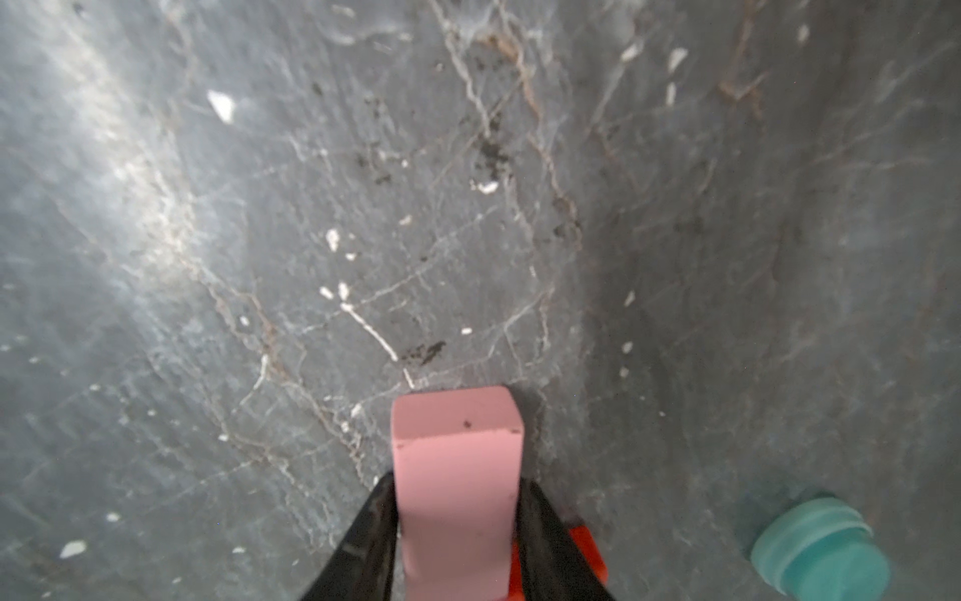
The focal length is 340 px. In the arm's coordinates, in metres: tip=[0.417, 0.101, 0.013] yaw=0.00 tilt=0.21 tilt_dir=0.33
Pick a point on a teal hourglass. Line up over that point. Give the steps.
Teal hourglass: at (816, 541)
Where the gripper would land: (465, 493)
Gap right in the picture: about 0.130 m
Gap up in the picture: about -0.038 m
Picture right, in the arm's axes = (cos(yaw), sin(yaw)) = (cos(0.00), sin(0.00)) = (1.000, 0.000)
Picture up, in the arm's axes = (-sin(yaw), cos(yaw)) = (0.000, 1.000)
Move = gap right * picture right + gap up * picture up = 0.130 * (1.000, 0.000) + (-0.038) * (0.000, 1.000) = (0.130, -0.038) m
Goal = tip + move = (0.417, 0.101) + (0.130, -0.038) = (0.547, 0.063) m
Distance to move = sqrt(0.130^2 + (-0.038)^2) = 0.135 m
Already lined up (within 0.02 m)? 0.135 >= 0.02, so no
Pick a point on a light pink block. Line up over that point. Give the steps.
Light pink block: at (457, 453)
Where the gripper would land: (465, 493)
Gap right in the picture: about -0.004 m
Gap up in the picture: about 0.025 m
Picture right, in the arm's axes = (cos(yaw), sin(yaw)) = (cos(0.00), sin(0.00)) = (1.000, 0.000)
Picture up, in the arm's axes = (-sin(yaw), cos(yaw)) = (0.000, 1.000)
Move = gap right * picture right + gap up * picture up = -0.004 * (1.000, 0.000) + 0.025 * (0.000, 1.000) = (-0.004, 0.025) m
Goal = tip + move = (0.417, 0.101) + (-0.004, 0.025) = (0.413, 0.126) m
Distance to move = sqrt((-0.004)^2 + 0.025^2) = 0.025 m
Already lined up (within 0.02 m)? 0.025 >= 0.02, so no
